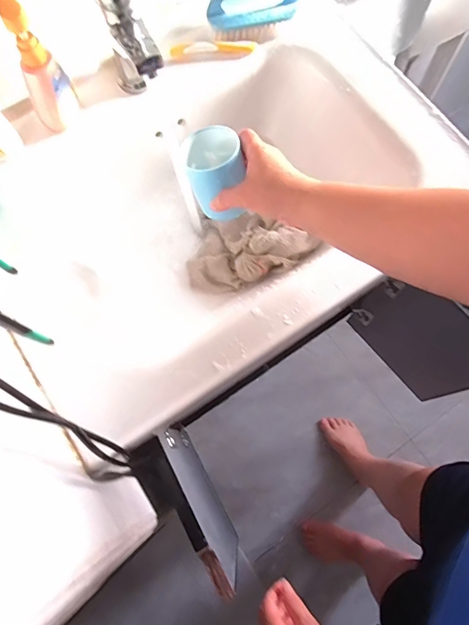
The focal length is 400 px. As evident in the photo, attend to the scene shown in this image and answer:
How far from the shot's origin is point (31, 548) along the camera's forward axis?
24.9 cm

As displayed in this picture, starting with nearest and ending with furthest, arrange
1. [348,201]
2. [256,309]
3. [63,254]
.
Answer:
[348,201], [256,309], [63,254]

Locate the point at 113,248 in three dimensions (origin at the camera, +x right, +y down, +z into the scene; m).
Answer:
(-0.170, -0.088, 0.575)

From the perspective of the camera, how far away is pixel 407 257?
0.36 meters

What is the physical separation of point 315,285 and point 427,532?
18.39 inches

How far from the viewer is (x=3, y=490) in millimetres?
264

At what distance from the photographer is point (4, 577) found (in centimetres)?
21.6

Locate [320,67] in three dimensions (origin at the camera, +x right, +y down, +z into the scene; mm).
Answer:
(119, -335, 579)

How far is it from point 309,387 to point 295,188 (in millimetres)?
876

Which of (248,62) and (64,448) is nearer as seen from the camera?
(64,448)

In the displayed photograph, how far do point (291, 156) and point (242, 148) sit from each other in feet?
0.76

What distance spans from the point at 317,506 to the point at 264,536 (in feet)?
0.57

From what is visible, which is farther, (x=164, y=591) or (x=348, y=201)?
(x=164, y=591)

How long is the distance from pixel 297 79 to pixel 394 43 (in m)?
0.26

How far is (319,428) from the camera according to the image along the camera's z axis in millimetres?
1142

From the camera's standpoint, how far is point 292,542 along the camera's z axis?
3.427ft

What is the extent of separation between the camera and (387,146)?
1.825ft

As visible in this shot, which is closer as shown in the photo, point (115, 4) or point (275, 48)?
point (115, 4)

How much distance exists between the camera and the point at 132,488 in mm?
504

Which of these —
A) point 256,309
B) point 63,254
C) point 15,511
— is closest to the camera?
point 15,511

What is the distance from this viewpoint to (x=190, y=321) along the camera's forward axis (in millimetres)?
545

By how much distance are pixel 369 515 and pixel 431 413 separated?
355 millimetres

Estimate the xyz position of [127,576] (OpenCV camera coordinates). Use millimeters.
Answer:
(-275, 679, 973)
